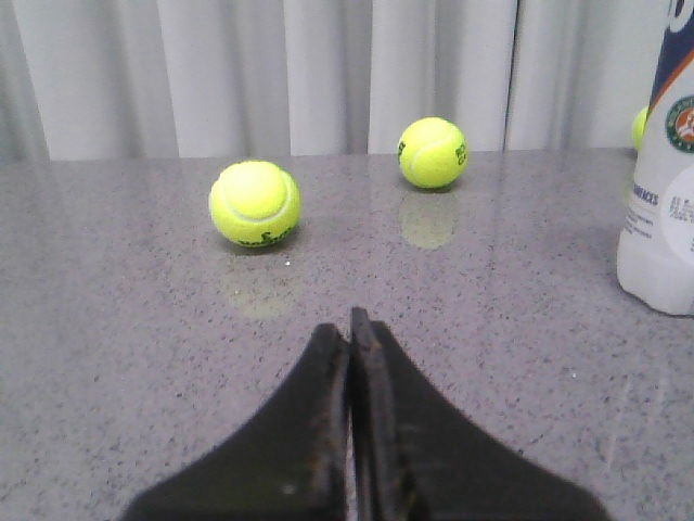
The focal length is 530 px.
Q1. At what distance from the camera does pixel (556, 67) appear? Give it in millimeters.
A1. 616mm.

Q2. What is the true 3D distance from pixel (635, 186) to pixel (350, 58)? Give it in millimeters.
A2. 386mm.

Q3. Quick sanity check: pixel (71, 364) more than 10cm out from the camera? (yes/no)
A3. Yes.

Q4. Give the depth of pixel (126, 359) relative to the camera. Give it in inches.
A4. 11.8in.

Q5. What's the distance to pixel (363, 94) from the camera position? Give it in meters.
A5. 0.631m.

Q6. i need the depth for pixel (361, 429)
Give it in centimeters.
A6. 10.0cm.

